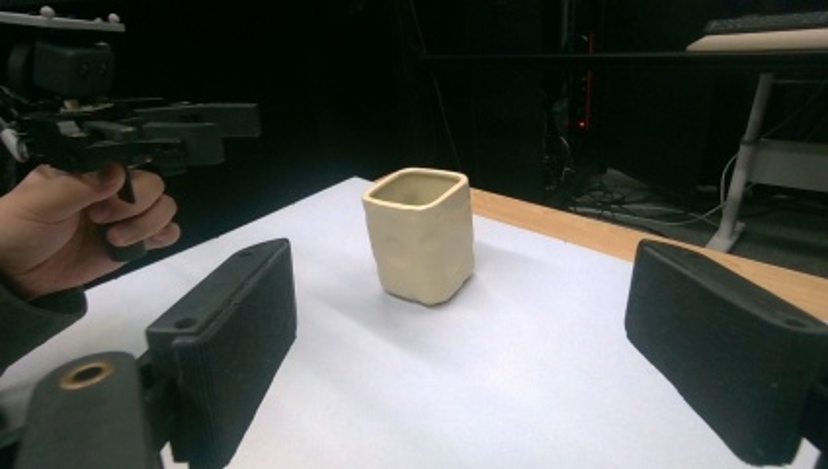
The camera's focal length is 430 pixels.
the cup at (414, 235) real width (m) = 0.09
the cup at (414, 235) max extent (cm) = 14
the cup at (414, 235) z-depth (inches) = 14
